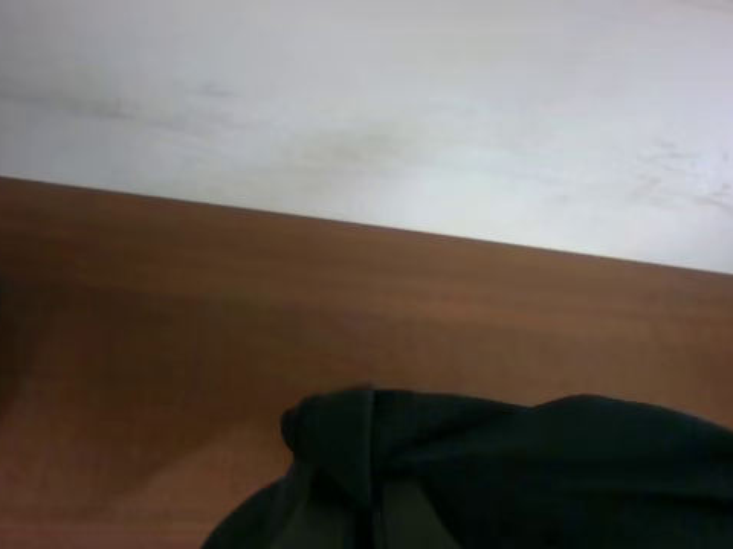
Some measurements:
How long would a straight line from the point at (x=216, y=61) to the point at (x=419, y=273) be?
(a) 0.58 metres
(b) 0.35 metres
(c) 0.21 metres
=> (b)
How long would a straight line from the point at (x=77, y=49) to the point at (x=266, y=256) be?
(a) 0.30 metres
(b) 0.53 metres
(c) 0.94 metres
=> (a)
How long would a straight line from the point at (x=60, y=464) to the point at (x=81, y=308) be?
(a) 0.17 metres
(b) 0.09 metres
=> (a)
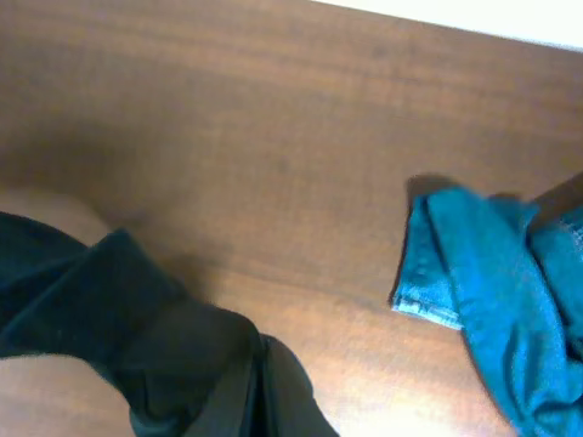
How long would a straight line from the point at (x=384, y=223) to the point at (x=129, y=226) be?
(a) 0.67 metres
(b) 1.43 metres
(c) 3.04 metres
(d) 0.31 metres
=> (d)
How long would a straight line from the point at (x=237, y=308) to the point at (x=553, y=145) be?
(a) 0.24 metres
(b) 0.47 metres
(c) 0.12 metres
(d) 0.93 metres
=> (b)
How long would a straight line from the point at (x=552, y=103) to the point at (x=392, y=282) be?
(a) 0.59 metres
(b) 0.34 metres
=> (b)
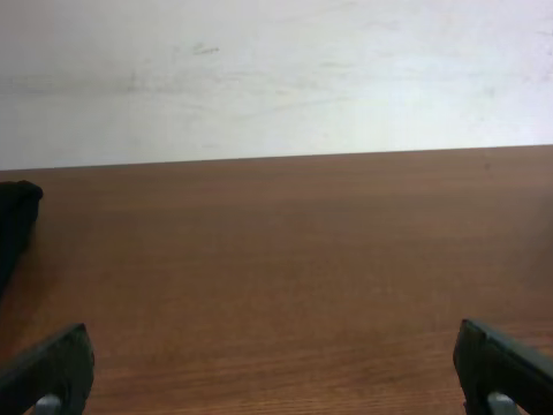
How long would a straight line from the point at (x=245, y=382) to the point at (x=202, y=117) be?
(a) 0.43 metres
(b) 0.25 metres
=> (a)
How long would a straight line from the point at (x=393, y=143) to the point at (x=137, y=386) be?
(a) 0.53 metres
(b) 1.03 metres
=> (a)
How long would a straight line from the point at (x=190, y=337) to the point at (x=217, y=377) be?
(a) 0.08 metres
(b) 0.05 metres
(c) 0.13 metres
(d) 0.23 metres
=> (b)
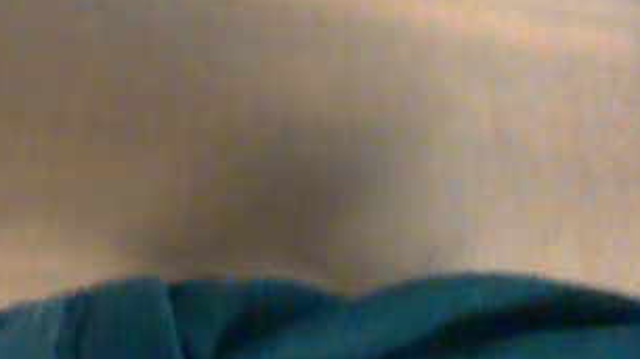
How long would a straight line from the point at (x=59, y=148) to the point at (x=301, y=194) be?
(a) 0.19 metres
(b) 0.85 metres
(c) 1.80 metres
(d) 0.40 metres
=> (a)
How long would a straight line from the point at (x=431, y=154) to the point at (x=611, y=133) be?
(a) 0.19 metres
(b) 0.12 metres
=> (a)
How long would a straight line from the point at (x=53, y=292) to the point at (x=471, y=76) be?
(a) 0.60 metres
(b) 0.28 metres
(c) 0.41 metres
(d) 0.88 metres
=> (c)
